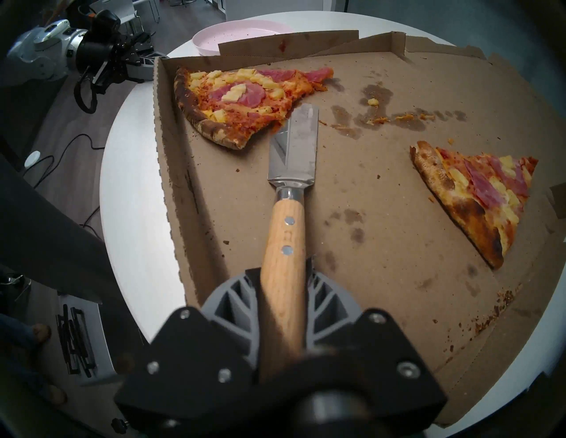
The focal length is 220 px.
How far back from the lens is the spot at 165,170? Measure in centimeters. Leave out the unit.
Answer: 14.3
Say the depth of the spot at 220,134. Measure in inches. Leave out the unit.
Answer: 7.7
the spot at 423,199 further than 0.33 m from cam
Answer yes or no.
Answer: No.
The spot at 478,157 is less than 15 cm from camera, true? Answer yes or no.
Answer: No.
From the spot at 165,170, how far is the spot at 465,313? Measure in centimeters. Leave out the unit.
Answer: 24.0
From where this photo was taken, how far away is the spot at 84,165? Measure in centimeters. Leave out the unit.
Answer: 121.0
